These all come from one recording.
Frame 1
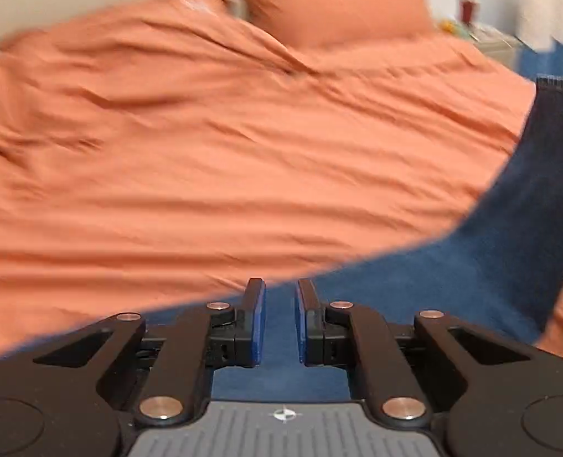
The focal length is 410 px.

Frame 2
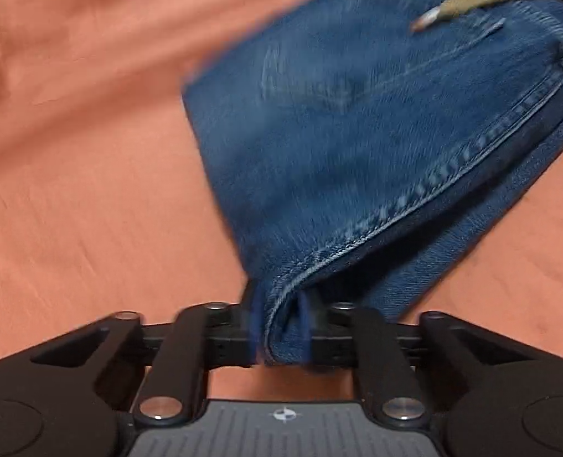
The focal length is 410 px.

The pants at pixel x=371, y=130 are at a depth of 19.6 cm.
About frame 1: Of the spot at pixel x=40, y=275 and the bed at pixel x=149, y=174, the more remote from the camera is the bed at pixel x=149, y=174.
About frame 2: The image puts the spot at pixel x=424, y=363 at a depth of 8.9 cm.
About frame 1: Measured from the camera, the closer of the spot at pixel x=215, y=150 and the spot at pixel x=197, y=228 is the spot at pixel x=197, y=228.
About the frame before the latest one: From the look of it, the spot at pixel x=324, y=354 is 10.4 cm from the camera.
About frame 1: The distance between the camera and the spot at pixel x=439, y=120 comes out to 80.7 cm.
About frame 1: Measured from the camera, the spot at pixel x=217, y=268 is 54.7 cm away.
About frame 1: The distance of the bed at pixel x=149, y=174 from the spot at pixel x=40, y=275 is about 28.1 cm.
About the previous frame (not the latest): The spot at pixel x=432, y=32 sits 121.6 cm from the camera.
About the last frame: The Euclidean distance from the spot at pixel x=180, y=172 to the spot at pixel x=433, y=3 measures 22.0 cm.
